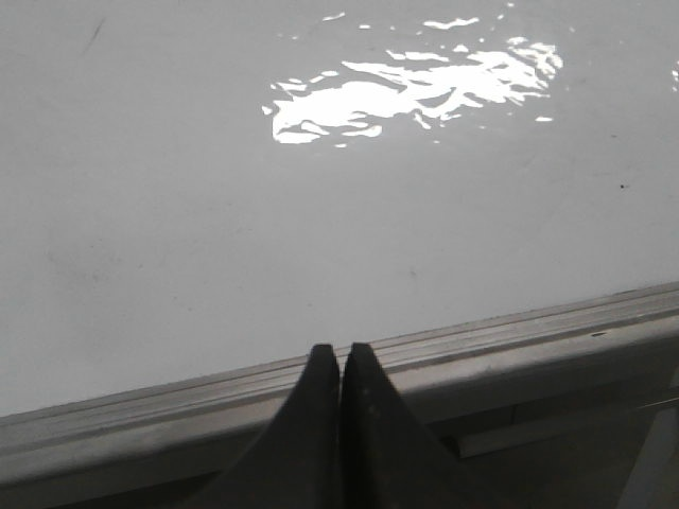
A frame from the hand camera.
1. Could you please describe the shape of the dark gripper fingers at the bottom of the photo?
They taper upward to narrow, blunt tips.
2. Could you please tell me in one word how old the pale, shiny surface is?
Unknown
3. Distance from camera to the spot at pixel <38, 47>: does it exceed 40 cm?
no
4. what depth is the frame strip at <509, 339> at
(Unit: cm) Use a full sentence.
The image puts the frame strip at <509, 339> at a depth of 17.2 cm.
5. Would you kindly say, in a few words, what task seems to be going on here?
No clear task; nothing is being handled.
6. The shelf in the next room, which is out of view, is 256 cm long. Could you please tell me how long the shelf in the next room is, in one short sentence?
The shelf in the next room is 256 cm long.
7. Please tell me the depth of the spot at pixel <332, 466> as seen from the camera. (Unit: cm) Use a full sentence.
From where the picture was taken, the spot at pixel <332, 466> is about 8.1 cm away.
